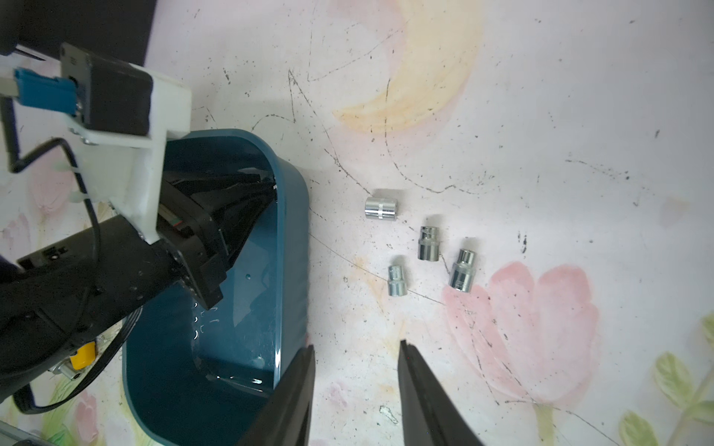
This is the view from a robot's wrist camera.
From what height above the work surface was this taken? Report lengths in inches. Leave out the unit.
8.7

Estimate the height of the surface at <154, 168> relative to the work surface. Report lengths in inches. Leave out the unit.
4.6

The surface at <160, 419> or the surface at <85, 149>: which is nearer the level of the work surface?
surface at <160, 419>

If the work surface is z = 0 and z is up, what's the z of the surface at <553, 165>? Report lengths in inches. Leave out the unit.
0.0

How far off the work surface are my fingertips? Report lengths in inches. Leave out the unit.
5.1

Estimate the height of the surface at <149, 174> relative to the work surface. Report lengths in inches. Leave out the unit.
4.7

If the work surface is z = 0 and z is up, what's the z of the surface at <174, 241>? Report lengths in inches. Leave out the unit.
4.2

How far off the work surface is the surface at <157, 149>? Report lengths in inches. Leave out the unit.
4.7

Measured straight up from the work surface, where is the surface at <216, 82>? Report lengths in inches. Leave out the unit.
0.0

